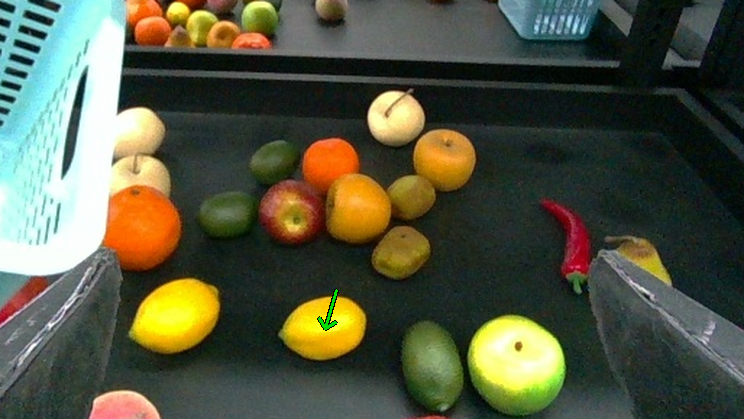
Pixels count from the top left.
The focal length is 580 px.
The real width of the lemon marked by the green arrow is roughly 0.06 m.
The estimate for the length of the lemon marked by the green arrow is 0.09 m.
